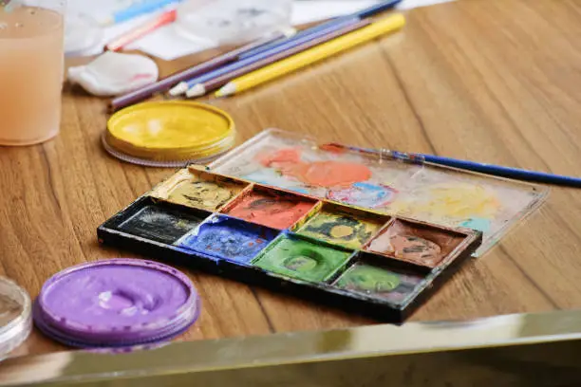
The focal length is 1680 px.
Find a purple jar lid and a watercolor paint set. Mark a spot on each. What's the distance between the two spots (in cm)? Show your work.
Purple jar lid: at (117, 304), depth ≈ 68.4 cm
Watercolor paint set: at (322, 221), depth ≈ 74.3 cm
Difference in the image plane ≈ 9.1 cm
Depth difference = 74.3 − 68.4 = 5.9 cm
Straight-line distance = √(difference in the image plane² + depth difference²) = √(9.1² + 5.9²) = 10.8 cm
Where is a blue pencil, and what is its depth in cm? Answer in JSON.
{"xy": [257, 58], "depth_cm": 91.5}
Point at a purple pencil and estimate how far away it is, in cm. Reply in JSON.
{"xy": [191, 72], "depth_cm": 90.1}
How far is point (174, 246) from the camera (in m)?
0.718
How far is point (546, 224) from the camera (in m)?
0.756
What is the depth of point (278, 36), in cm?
95.1
